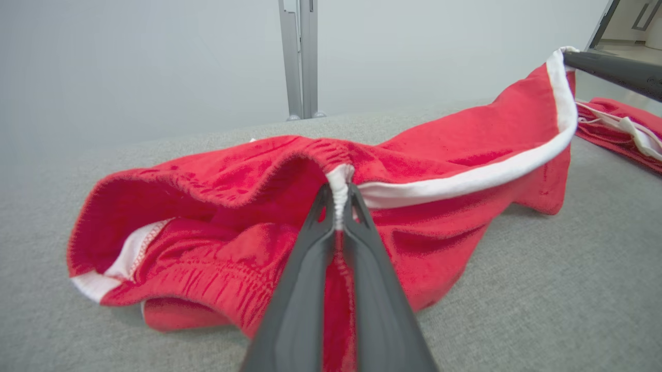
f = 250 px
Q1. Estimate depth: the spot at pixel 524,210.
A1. 0.205 m.

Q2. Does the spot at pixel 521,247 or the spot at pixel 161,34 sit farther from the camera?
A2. The spot at pixel 161,34.

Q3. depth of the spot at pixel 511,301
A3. 0.148 m.

